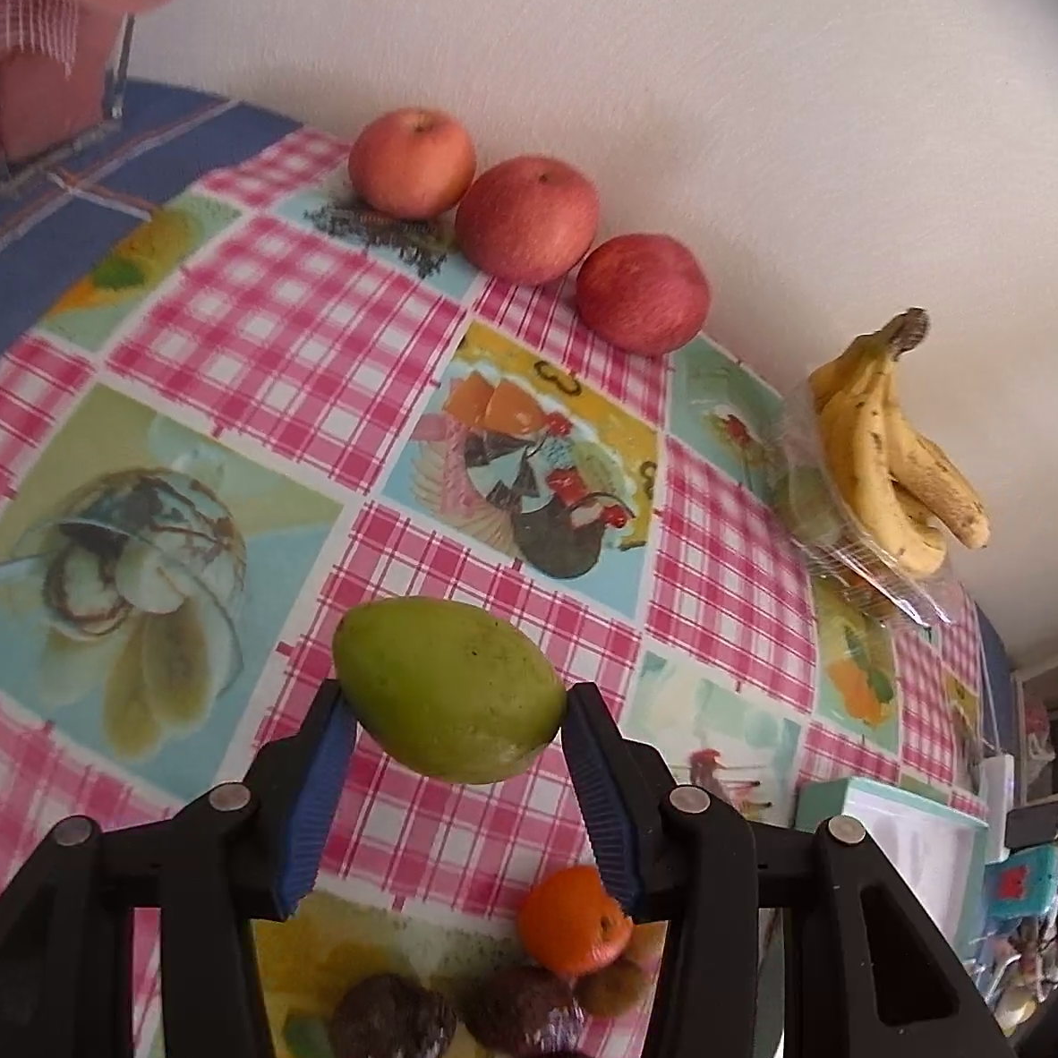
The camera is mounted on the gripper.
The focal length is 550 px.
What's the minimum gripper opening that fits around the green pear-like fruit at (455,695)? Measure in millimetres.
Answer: 48 millimetres.
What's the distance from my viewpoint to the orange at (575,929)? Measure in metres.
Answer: 0.134 metres.
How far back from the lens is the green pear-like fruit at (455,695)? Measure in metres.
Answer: 0.097 metres.
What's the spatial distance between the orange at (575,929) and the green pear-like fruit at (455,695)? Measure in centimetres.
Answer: 10.3 centimetres.
